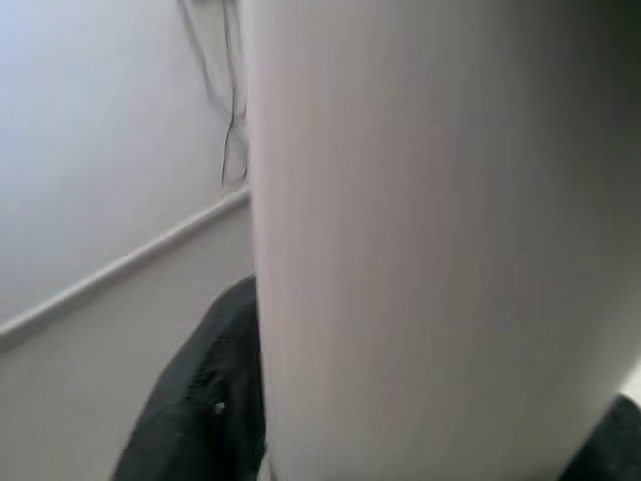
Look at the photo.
the surface at 225,408 depth from viewpoint ... 6.4cm.
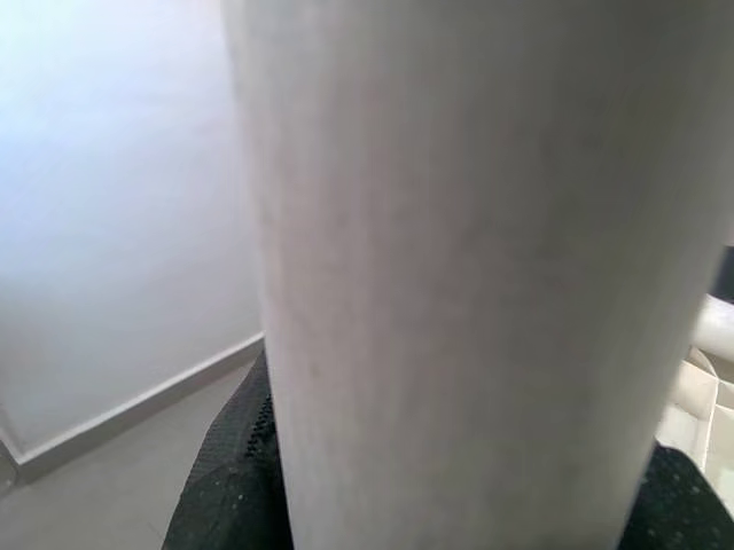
the surface at 341,391 depth from viewpoint ... 6.0cm.
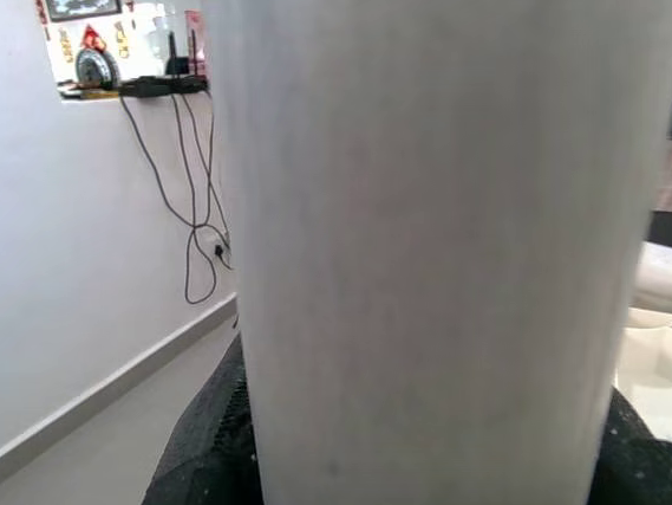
the surface at 476,97 depth from viewpoint ... 4.7cm.
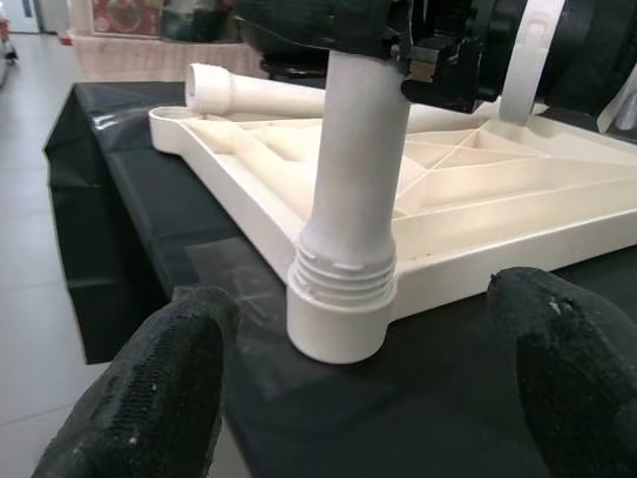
the surface at 298,347 depth from viewpoint ... 23.6cm.
